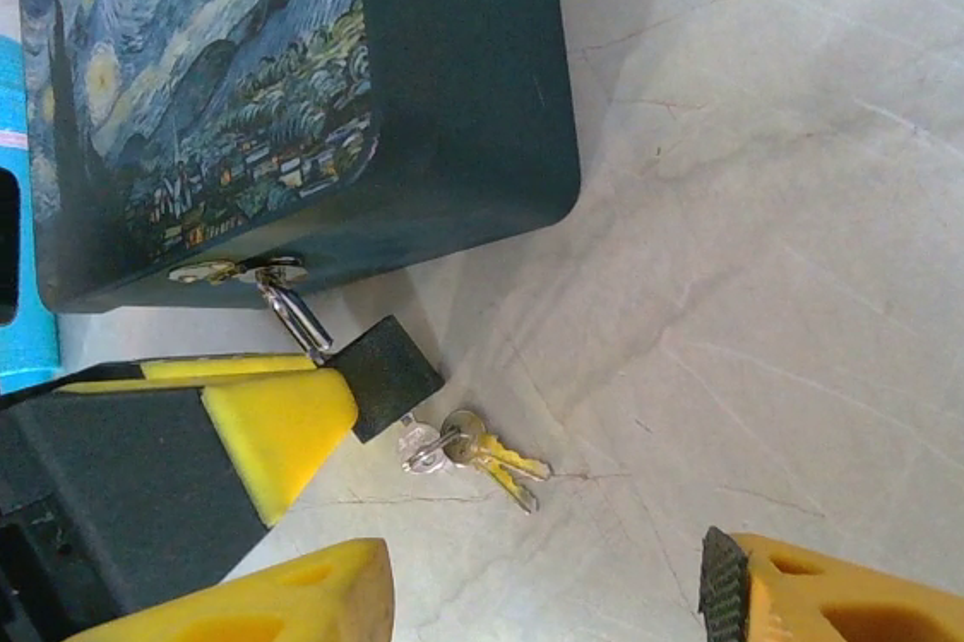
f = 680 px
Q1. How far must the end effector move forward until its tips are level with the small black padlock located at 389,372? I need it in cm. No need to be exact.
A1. 11 centimetres

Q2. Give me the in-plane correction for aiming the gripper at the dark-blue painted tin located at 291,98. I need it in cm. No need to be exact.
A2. 5 centimetres to the left / 5 centimetres up

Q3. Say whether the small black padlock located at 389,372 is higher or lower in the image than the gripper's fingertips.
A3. Higher

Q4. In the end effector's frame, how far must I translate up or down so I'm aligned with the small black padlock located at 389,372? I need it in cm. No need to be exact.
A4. 3 centimetres down

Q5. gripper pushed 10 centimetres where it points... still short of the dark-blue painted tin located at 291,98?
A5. No

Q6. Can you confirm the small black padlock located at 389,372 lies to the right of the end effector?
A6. No

